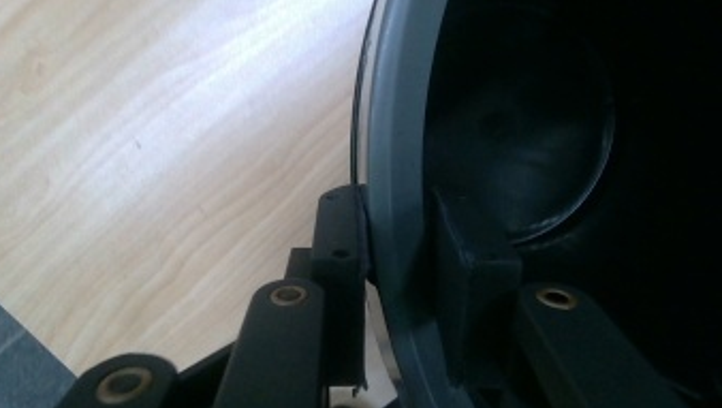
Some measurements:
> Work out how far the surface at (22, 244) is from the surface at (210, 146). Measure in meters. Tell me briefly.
About 0.178 metres.
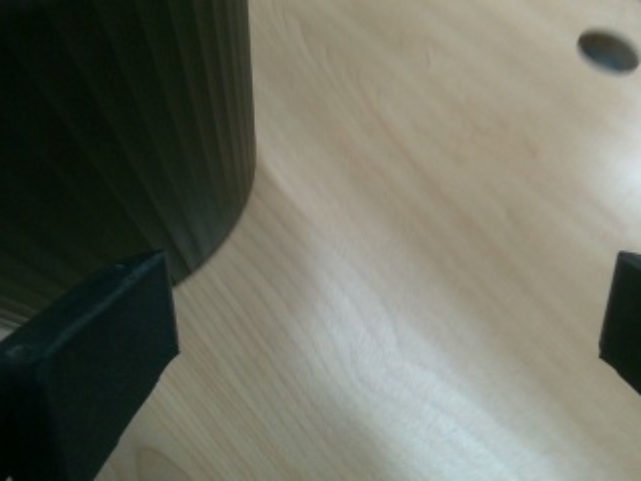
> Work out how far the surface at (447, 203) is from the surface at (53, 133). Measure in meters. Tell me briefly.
About 0.206 metres.
